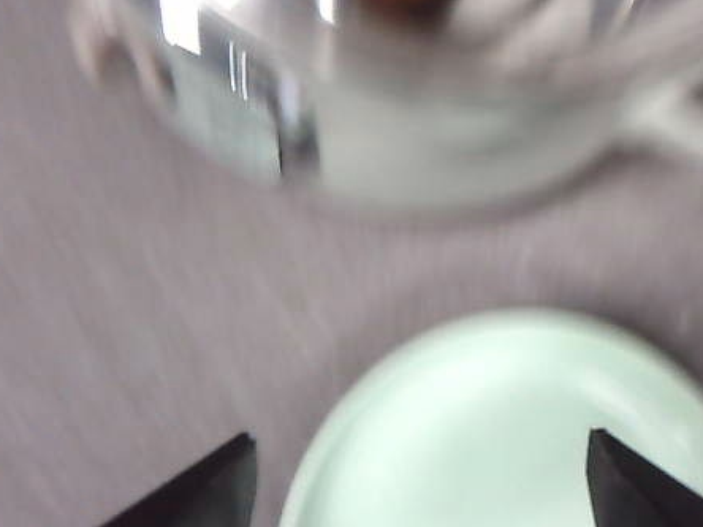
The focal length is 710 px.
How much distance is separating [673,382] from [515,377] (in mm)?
65

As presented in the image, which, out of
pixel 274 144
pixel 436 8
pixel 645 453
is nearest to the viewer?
pixel 274 144

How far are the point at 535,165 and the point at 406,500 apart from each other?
14.7 centimetres

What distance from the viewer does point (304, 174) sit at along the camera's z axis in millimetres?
247

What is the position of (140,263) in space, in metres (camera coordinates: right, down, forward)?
(-0.085, 0.000, 0.301)

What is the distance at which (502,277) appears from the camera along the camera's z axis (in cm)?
31.0

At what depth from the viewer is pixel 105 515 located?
0.942ft

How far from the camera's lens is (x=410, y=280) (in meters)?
0.307

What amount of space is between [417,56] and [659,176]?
0.630ft

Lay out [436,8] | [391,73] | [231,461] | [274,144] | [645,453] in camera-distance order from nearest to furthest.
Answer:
[231,461] → [391,73] → [274,144] → [436,8] → [645,453]

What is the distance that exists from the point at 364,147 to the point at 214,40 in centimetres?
5.1

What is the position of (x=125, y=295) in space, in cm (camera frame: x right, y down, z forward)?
(-9.0, 1.3, 29.9)

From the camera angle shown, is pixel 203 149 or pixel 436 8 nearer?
pixel 436 8

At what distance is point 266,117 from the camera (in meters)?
0.207

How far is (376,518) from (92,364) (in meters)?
0.128

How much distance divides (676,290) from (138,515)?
0.281m

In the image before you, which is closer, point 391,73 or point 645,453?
point 391,73

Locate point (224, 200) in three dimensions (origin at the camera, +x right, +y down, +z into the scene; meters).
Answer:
(-0.053, -0.026, 0.306)

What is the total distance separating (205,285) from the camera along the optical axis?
301mm

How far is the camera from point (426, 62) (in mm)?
176

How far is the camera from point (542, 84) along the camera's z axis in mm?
179

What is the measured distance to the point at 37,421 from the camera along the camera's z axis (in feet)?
0.953

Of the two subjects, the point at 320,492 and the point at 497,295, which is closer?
the point at 320,492
